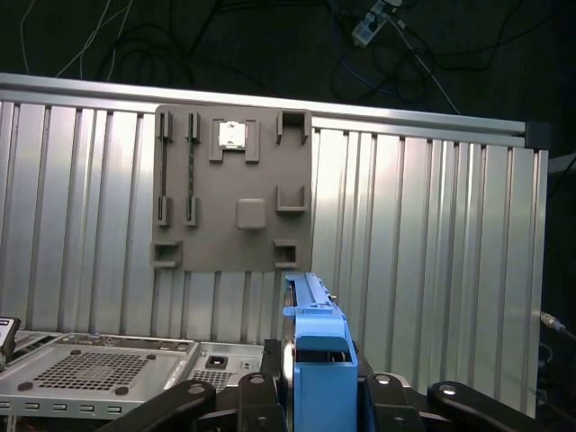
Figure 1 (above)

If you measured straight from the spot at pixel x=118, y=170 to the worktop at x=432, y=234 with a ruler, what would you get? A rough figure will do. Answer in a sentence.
It's about 426 mm.
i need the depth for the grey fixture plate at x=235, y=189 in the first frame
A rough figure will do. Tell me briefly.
463 mm.
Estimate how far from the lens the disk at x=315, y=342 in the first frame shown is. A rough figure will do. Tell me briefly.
About 114 mm from the camera.
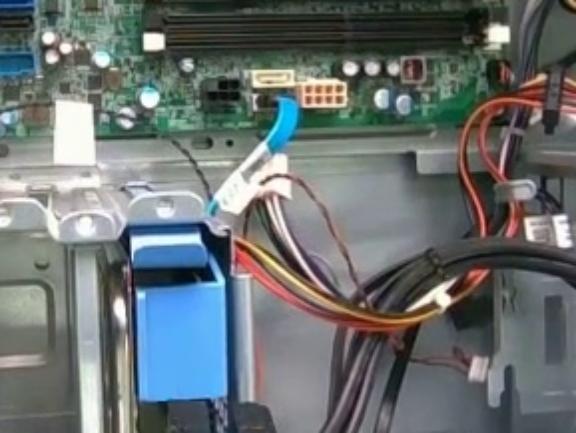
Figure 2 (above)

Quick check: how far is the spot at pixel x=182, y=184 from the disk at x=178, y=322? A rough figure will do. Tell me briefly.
151 mm
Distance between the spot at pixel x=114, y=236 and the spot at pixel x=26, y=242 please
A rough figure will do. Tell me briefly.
Somewhere around 163 mm.
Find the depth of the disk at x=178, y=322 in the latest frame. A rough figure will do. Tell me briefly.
Looks like 183 mm.
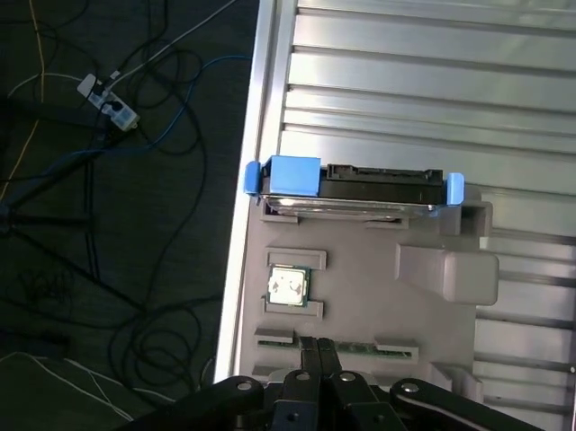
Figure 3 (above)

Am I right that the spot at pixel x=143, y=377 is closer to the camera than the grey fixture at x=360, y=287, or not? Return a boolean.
false
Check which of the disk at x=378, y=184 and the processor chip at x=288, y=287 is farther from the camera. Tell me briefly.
The processor chip.
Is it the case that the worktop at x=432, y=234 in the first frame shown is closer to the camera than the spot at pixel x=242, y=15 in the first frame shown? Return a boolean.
true
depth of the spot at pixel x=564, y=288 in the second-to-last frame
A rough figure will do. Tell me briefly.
Close to 326 mm.
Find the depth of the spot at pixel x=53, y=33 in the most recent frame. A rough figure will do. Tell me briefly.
Depth: 1181 mm.
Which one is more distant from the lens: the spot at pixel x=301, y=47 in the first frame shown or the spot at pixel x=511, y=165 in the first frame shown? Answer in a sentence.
It's the spot at pixel x=301, y=47 in the first frame shown.
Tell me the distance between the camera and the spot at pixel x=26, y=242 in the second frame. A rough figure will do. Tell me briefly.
322 mm or so.
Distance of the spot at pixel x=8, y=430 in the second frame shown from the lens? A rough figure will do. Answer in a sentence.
That's 327 mm.
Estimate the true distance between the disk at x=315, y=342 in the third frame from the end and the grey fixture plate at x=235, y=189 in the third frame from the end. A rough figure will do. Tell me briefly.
Roughly 366 mm.
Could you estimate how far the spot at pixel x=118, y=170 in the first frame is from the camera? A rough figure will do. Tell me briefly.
462 mm, roughly.
